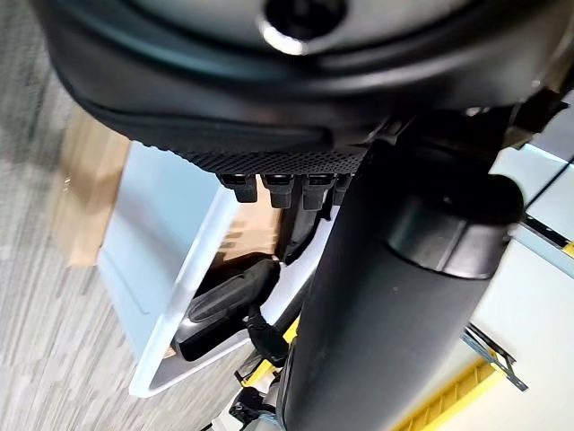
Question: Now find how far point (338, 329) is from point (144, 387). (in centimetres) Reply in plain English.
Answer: The Euclidean distance from point (144, 387) to point (338, 329) measures 55.2 centimeters.

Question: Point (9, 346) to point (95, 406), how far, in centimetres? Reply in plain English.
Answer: The estimated distance from point (95, 406) to point (9, 346) is 71.2 centimeters.

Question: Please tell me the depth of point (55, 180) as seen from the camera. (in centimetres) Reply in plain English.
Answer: The camera is separated from point (55, 180) by 58.9 centimeters.

